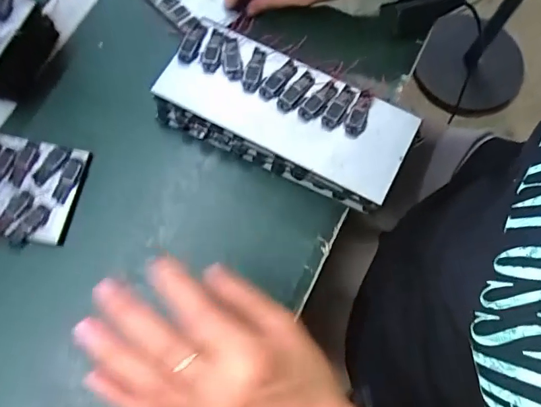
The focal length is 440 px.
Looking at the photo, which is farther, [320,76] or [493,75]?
[493,75]

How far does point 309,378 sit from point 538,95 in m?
1.177

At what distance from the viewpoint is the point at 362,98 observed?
347 mm

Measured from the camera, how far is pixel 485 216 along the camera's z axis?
13.58 inches

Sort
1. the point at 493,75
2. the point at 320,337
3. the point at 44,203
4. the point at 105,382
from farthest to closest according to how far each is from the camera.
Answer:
1. the point at 493,75
2. the point at 320,337
3. the point at 44,203
4. the point at 105,382

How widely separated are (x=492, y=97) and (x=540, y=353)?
1.102 m

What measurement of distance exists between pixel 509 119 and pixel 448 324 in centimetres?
97.9

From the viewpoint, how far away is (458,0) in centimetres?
39.7

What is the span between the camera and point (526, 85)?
1131mm

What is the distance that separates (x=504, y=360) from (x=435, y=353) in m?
0.173

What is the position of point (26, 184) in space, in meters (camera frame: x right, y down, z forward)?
(-0.199, -0.016, 0.358)

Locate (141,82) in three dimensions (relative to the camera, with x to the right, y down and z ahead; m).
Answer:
(-0.124, -0.116, 0.424)

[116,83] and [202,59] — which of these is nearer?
[202,59]

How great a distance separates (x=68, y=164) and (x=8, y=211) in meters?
0.058

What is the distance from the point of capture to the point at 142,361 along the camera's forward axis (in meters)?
0.235

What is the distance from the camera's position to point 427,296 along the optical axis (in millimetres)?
401

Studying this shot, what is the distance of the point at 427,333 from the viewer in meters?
0.396

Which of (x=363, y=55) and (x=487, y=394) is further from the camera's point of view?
(x=363, y=55)

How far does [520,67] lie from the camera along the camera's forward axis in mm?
1111

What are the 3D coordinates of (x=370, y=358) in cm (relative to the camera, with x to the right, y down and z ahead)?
(9.3, 14.4, 40.9)

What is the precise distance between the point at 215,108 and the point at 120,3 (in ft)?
0.493

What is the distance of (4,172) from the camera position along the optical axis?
1.185 ft

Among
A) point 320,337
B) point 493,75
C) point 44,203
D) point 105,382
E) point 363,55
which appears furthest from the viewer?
point 493,75
